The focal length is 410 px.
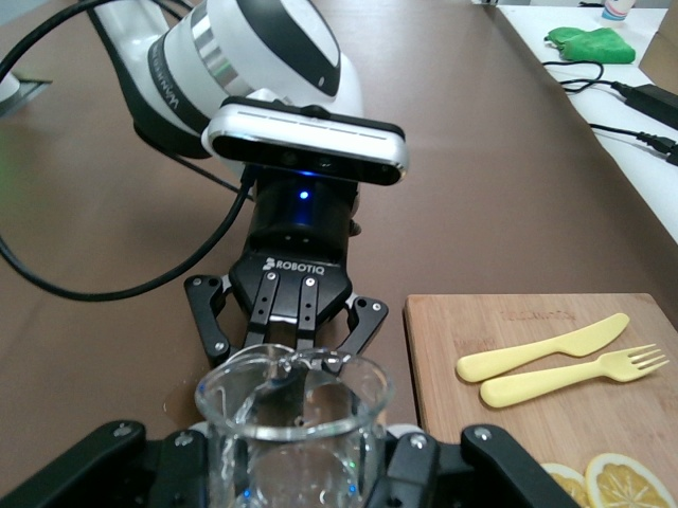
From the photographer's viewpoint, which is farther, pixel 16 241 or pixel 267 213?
pixel 16 241

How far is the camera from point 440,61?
0.825m

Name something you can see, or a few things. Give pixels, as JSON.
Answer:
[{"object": "clear glass beaker", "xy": [293, 418]}]

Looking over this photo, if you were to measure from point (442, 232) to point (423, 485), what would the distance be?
399 millimetres

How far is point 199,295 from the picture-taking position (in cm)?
23.5

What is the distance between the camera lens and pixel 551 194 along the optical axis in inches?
20.89

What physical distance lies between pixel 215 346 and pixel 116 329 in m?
0.219

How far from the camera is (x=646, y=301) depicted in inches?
15.31

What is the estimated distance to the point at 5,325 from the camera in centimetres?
37.6

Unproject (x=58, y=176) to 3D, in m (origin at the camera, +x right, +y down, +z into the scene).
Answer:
(-0.374, -0.105, 0.537)

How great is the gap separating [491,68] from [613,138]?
286 mm

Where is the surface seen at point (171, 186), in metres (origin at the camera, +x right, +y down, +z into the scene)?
(-0.219, -0.089, 0.526)

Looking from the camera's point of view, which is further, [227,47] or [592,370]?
[592,370]

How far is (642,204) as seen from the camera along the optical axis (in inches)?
20.45

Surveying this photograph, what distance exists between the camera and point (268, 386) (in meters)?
0.148

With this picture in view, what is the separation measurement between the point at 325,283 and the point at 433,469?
136mm

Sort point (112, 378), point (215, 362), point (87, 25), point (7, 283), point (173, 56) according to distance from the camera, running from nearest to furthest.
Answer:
point (215, 362) < point (173, 56) < point (112, 378) < point (7, 283) < point (87, 25)

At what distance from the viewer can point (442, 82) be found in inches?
29.81
